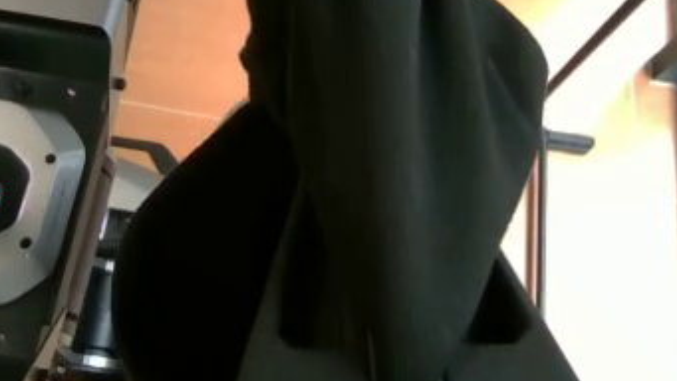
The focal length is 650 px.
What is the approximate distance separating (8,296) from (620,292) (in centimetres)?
124.3

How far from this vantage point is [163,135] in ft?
4.355

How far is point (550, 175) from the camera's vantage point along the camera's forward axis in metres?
1.414

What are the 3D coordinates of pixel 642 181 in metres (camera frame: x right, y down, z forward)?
(0.684, -0.021, 1.448)

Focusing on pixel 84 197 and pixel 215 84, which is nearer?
pixel 84 197

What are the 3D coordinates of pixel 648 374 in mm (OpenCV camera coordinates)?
(623, 369, 1299)

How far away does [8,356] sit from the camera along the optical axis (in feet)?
1.334

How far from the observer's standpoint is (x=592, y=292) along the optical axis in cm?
134.0

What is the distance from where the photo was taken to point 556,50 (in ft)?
5.014

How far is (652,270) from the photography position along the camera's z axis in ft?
4.519

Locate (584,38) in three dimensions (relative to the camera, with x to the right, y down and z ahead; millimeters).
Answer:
(599, -370, 1555)

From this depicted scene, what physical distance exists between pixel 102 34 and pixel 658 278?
50.57 inches

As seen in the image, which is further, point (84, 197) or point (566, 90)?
point (566, 90)

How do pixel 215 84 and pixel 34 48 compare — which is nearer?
pixel 34 48

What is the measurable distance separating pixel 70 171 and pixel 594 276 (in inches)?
46.41

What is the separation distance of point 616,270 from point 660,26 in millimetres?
668

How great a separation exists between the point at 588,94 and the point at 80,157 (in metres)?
1.317

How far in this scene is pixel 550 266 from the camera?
134.4cm

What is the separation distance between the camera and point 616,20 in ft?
3.544

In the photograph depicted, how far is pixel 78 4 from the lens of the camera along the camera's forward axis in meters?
0.462

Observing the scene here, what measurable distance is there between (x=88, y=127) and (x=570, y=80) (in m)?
1.291
